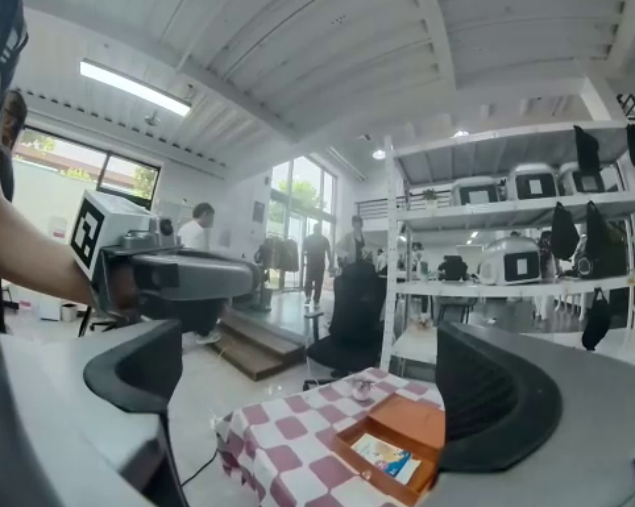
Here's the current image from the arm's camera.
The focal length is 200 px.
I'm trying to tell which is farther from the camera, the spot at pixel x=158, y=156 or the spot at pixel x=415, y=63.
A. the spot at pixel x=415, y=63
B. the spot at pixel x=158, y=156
B
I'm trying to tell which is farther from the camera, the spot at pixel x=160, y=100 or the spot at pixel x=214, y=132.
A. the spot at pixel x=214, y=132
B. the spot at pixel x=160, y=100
A
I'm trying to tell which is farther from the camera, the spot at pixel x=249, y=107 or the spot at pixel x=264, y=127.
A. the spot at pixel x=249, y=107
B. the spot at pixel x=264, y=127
B
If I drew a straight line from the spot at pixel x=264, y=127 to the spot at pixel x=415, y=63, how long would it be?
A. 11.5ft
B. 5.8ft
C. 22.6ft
B
